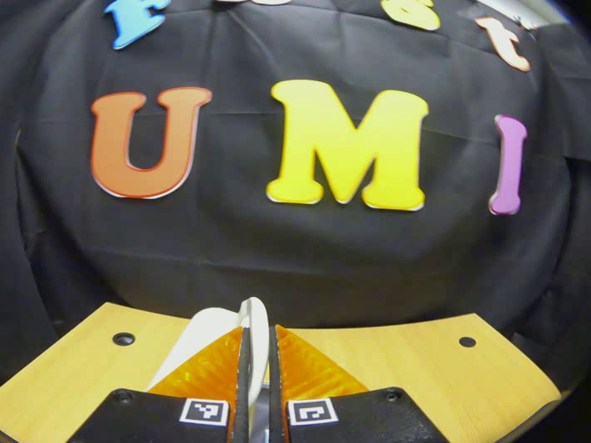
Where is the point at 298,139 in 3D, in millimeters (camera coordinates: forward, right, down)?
(485, 8, -178)

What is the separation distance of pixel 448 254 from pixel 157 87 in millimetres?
807

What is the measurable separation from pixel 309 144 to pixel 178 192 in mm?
282

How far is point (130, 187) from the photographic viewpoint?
1.571 feet

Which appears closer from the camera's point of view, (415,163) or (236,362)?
(236,362)

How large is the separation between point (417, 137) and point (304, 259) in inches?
15.16

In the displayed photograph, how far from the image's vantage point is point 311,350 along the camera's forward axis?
0.108 m

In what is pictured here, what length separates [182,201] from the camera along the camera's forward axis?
1.617 ft

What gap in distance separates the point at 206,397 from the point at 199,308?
1.792 ft

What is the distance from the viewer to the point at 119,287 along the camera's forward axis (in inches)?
20.75

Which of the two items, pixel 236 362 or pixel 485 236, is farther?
pixel 485 236

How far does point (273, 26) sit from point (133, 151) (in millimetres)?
450

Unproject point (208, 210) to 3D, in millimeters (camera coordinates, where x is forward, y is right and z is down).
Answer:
(500, -171, -25)

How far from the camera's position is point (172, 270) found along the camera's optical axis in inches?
20.52

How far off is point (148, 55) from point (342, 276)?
73.5 cm

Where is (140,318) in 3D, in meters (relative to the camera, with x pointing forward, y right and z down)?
(0.500, -0.355, 0.265)

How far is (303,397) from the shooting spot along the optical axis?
68mm

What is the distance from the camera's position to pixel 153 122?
46.0 cm

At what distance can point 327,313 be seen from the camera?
57.6 centimetres

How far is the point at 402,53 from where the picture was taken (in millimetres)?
459
